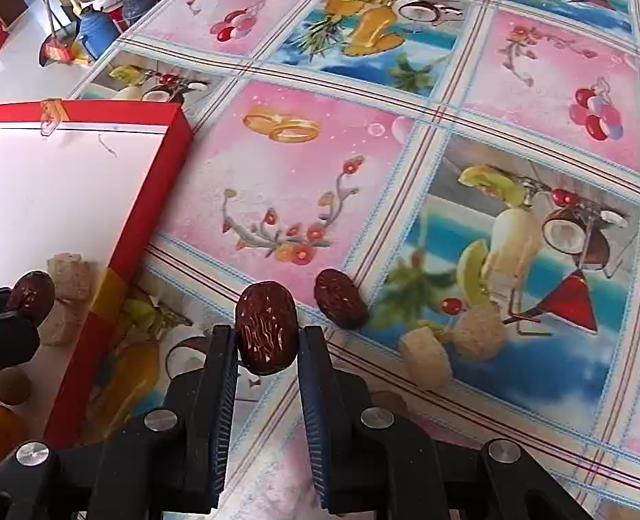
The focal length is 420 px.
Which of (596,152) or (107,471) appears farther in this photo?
(596,152)

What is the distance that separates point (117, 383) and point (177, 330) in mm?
45

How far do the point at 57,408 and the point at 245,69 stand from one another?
10.02 inches

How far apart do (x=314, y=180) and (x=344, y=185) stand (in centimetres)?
1.7

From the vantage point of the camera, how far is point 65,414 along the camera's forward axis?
0.565ft

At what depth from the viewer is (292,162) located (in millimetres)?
241

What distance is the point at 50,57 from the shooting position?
1763mm

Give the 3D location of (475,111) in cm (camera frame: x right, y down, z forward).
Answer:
(9.8, -8.8, 23.6)

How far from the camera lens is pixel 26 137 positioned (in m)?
0.282

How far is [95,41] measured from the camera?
1.347 m

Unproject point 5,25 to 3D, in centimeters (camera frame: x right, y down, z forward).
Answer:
(-252.7, -191.1, 234.5)

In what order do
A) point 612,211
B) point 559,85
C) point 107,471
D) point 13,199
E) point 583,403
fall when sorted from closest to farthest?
point 107,471 → point 583,403 → point 612,211 → point 559,85 → point 13,199

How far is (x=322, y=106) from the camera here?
0.255 meters

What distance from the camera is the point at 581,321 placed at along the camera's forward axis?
0.175m

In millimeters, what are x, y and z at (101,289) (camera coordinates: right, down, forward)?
(-107, 16, 190)

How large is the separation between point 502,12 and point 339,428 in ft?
1.090

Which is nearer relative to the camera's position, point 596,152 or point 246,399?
point 246,399

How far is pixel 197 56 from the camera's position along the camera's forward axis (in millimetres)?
304

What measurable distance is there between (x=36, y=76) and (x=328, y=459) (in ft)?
8.522

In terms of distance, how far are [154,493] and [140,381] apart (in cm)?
14.9

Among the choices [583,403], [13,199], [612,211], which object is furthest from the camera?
[13,199]

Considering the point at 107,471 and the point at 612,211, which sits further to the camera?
the point at 612,211

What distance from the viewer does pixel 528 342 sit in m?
0.177
